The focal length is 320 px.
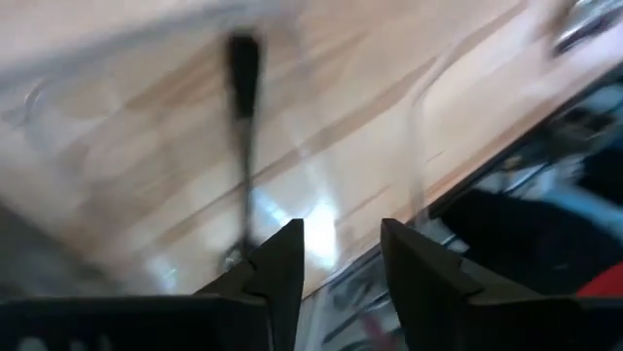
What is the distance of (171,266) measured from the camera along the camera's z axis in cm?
21.9

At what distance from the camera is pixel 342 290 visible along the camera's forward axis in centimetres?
31.7

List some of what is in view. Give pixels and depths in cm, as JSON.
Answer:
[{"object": "spoon", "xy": [243, 146], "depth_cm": 20.4}]

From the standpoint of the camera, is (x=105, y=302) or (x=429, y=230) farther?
(x=429, y=230)

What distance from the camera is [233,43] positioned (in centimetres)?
17.3

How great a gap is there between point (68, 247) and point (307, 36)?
188 mm

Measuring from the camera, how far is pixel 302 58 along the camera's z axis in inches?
7.72

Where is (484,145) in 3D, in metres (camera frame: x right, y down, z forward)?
(0.175, -0.034, 0.324)

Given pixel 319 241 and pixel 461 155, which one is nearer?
pixel 319 241

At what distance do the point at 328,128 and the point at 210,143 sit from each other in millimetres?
83

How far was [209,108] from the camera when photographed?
184 mm

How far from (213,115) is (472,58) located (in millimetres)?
215

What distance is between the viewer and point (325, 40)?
19.7 cm

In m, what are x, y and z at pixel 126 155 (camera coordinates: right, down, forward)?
(-0.105, -0.013, 0.175)

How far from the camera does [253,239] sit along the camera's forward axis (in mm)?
242

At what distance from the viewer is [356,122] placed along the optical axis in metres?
0.24

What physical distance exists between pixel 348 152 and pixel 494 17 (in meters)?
0.16

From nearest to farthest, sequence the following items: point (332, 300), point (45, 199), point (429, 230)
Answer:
point (45, 199) → point (332, 300) → point (429, 230)
